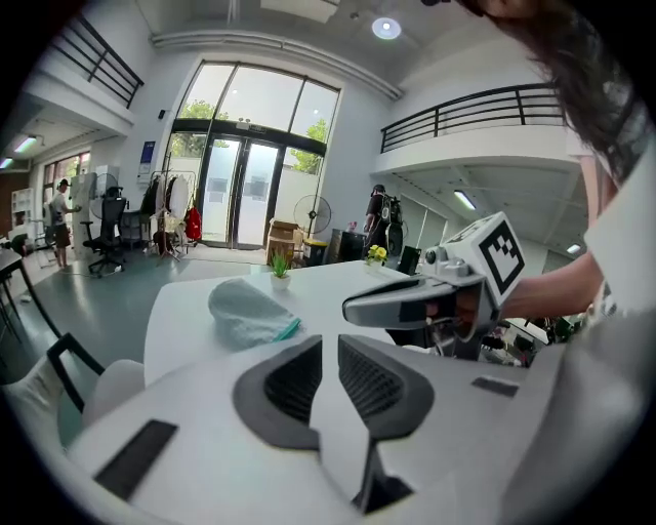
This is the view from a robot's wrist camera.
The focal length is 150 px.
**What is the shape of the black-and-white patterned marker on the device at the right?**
The marker is square.

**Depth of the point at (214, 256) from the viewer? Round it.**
Approx. 248 cm.

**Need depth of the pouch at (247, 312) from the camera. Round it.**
Approx. 29 cm.

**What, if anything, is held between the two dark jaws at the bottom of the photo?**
Nothing

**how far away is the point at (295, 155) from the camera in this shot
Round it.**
Approx. 293 cm.

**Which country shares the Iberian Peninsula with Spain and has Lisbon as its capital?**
Portugal shares the Iberian Peninsula with Spain and has Lisbon as its capital.

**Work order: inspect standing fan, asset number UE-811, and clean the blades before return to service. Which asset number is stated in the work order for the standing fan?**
UE-811

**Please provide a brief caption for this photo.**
Gripper view of a white table in a bright, high-ceilinged room

